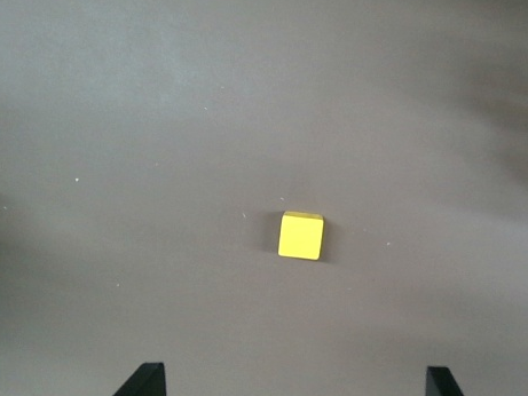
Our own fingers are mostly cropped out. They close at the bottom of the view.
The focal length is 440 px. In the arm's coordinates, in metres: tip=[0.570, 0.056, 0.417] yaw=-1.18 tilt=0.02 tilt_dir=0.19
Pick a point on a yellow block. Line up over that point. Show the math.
Yellow block: at (301, 228)
Where the gripper would land: (316, 236)
Offset right in the picture ≈ -0.017 m
Offset up in the picture ≈ 0.010 m
Picture right, in the arm's axes = (cos(yaw), sin(yaw)) = (cos(-1.18), sin(-1.18)) = (0.381, -0.925)
Picture up, in the arm's axes = (-sin(yaw), cos(yaw)) = (0.925, 0.381)
Move = offset right × picture right + offset up × picture up = -0.017 × (0.381, -0.925) + 0.010 × (0.925, 0.381) = (0.003, 0.020) m
Goal = tip + move = (0.570, 0.056) + (0.003, 0.020) = (0.573, 0.076) m
Distance to move = √(0.003² + 0.020²) = 0.02022 m
Already lined up (within 0.02 m)? 0.02022 ≥ 0.02, so no
